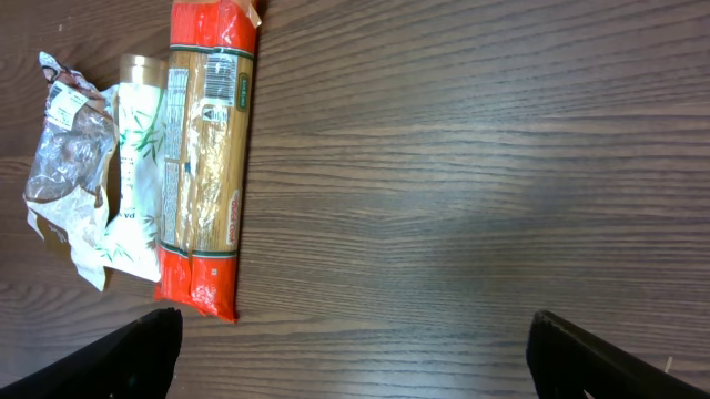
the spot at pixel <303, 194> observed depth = 32.3 cm
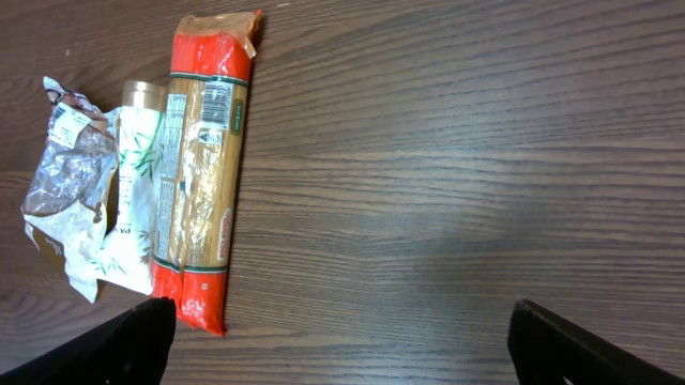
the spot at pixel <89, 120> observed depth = 37.1 cm
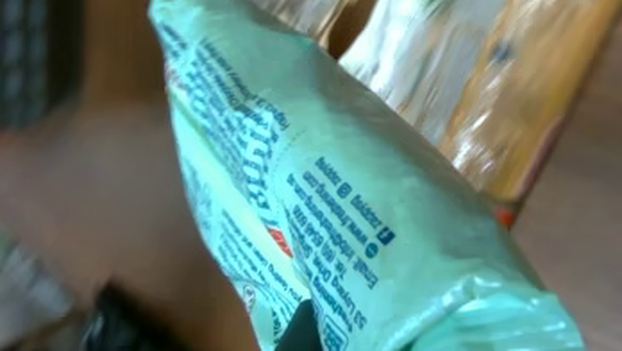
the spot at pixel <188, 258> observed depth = 55.4 cm
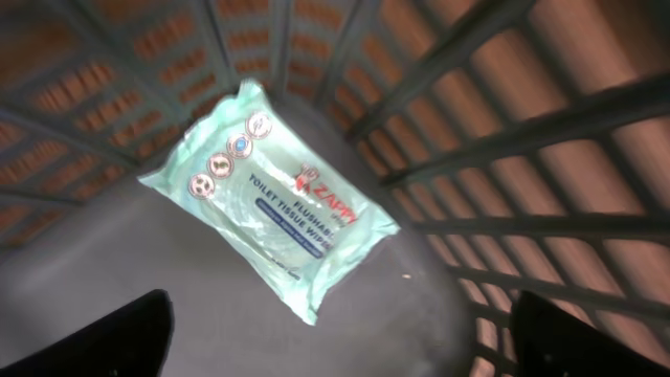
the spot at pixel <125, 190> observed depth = 20.3 cm
